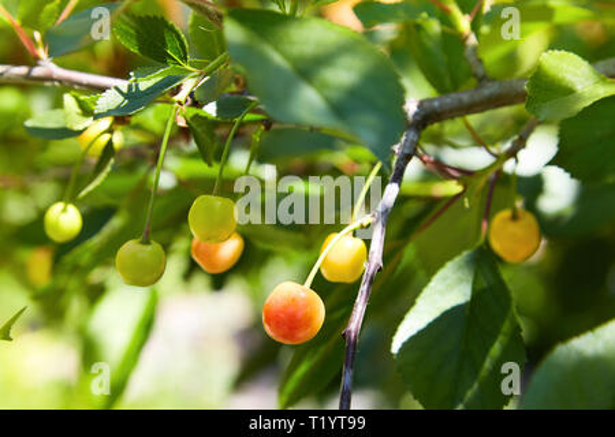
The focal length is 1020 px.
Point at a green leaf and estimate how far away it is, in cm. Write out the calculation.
Pixel: (319, 75)
Opposite edges: (226, 22), (403, 124)
Span in pixels = √((403 − 226)² + (124 − 22)²) = 204 px
Real span ≈ 4.9 cm
Depth = focal length × real span ÷ span in pixels = 1020 × 4.9 ÷ 204 = 24.5 cm
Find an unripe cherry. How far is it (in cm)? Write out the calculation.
Pixel: (217, 253)
Opposite edges: (193, 258), (242, 249)
Span in pixels = √((242 − 193)² + (258 − 249)²) = 50 px
Real span ≈ 1.7 cm
Depth = focal length × real span ÷ span in pixels = 1020 × 1.7 ÷ 50 = 34.7 cm
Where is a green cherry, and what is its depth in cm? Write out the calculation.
Pixel: (141, 262)
Opposite edges: (115, 262), (166, 262)
Span in pixels = 166 − 115 = 51 px
Real span ≈ 1.5 cm
Depth = focal length × real span ÷ span in pixels = 1020 × 1.5 ÷ 51 = 30.0 cm
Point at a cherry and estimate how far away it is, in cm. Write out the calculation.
Pixel: (293, 313)
Opposite edges: (263, 324), (323, 303)
Span in pixels = √((323 − 263)² + (324 − 303)²) = 64 px
Real span ≈ 1.8 cm
Depth = focal length × real span ÷ span in pixels = 1020 × 1.8 ÷ 64 = 28.7 cm
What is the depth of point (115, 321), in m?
0.428
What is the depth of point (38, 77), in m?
0.326
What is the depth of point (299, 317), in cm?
28.8
